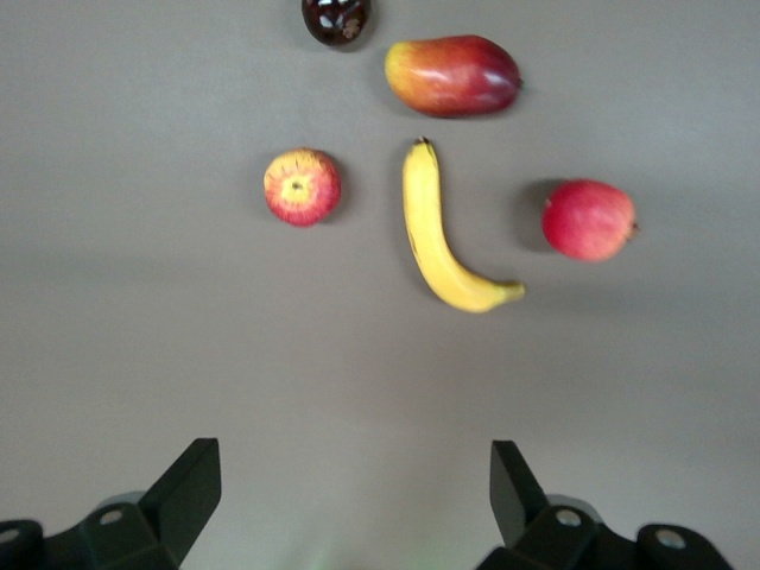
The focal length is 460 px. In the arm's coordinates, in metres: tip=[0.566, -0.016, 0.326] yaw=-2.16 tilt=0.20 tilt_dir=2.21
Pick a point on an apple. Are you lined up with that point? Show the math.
Apple: pixel (302, 178)
Spot straight below the gripper: (395, 258)
Offset right in the image ≈ -0.081 m
Offset up in the image ≈ 0.089 m
Image right, in the arm's axes = (cos(yaw), sin(yaw)) = (cos(-2.16), sin(-2.16)) = (-0.556, -0.831)
Image up, in the arm's axes = (-sin(yaw), cos(yaw)) = (0.831, -0.556)
Move = offset right * image right + offset up * image up = -0.081 * (-0.556, -0.831) + 0.089 * (0.831, -0.556) = (0.119, 0.018) m
Goal = tip + move = (0.566, -0.016) + (0.119, 0.018) = (0.685, 0.002) m
Distance to move = sqrt(0.119^2 + 0.018^2) = 0.120 m
Lined up (within 0.02 m)? 0.120 >= 0.02, so no
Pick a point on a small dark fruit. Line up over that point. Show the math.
Small dark fruit: pixel (336, 23)
Spot straight below the gripper: (395, 258)
Offset right in the image ≈ -0.046 m
Offset up in the image ≈ 0.218 m
Image right, in the arm's axes = (cos(yaw), sin(yaw)) = (cos(-2.16), sin(-2.16)) = (-0.556, -0.831)
Image up, in the arm's axes = (-sin(yaw), cos(yaw)) = (0.831, -0.556)
Move = offset right * image right + offset up * image up = -0.046 * (-0.556, -0.831) + 0.218 * (0.831, -0.556) = (0.207, -0.083) m
Goal = tip + move = (0.566, -0.016) + (0.207, -0.083) = (0.773, -0.099) m
Distance to move = sqrt(0.207^2 + (-0.083)^2) = 0.223 m
Lined up before moving (within 0.02 m)? 0.223 >= 0.02, so no
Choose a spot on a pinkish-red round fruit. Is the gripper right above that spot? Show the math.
Pinkish-red round fruit: pixel (589, 214)
Spot straight below the gripper: (395, 258)
Offset right in the image ≈ 0.175 m
Offset up in the image ≈ 0.055 m
Image right, in the arm's axes = (cos(yaw), sin(yaw)) = (cos(-2.16), sin(-2.16)) = (-0.556, -0.831)
Image up, in the arm's axes = (-sin(yaw), cos(yaw)) = (0.831, -0.556)
Move = offset right * image right + offset up * image up = 0.175 * (-0.556, -0.831) + 0.055 * (0.831, -0.556) = (-0.052, -0.176) m
Goal = tip + move = (0.566, -0.016) + (-0.052, -0.176) = (0.514, -0.192) m
Distance to move = sqrt((-0.052)^2 + (-0.176)^2) = 0.184 m
Lined up (within 0.02 m)? 0.184 >= 0.02, so no
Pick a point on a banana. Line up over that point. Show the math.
Banana: pixel (468, 291)
Spot straight below the gripper: (395, 258)
Offset right in the image ≈ 0.076 m
Offset up in the image ≈ -0.027 m
Image right, in the arm's axes = (cos(yaw), sin(yaw)) = (cos(-2.16), sin(-2.16)) = (-0.556, -0.831)
Image up, in the arm's axes = (-sin(yaw), cos(yaw)) = (0.831, -0.556)
Move = offset right * image right + offset up * image up = 0.076 * (-0.556, -0.831) + (-0.027) * (0.831, -0.556) = (-0.065, -0.048) m
Goal = tip + move = (0.566, -0.016) + (-0.065, -0.048) = (0.501, -0.064) m
Distance to move = sqrt((-0.065)^2 + (-0.048)^2) = 0.081 m
Lined up before moving (within 0.02 m)? 0.081 >= 0.02, so no
